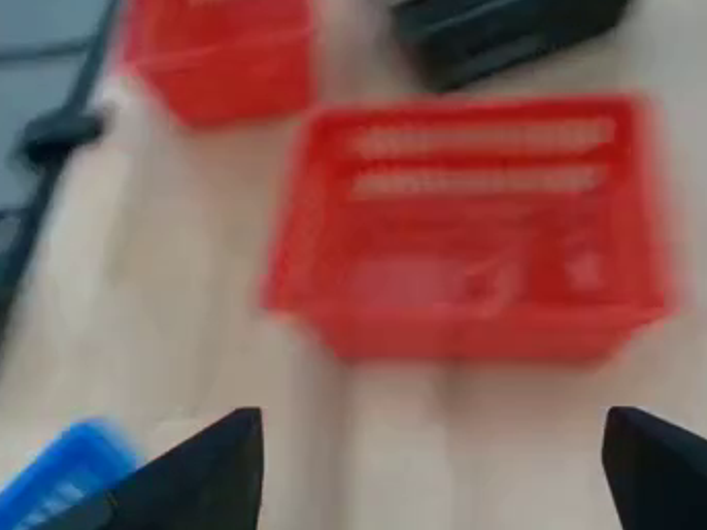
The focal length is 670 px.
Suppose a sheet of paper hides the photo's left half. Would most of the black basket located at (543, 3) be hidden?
No.
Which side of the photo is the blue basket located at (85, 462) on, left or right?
Left.
